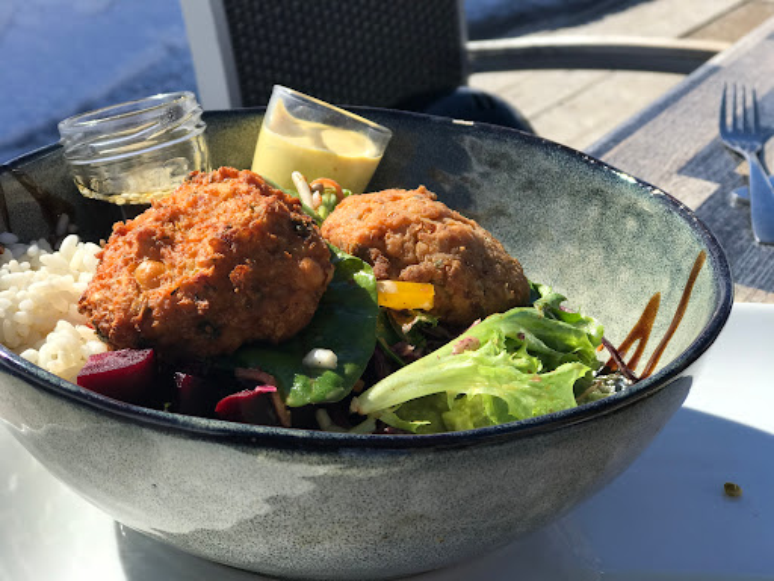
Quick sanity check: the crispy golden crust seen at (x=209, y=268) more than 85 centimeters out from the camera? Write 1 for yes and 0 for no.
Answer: 0
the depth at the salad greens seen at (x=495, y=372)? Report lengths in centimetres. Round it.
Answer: 38
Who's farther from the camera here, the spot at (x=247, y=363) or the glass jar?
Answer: glass jar
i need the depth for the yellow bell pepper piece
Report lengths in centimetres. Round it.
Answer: 42
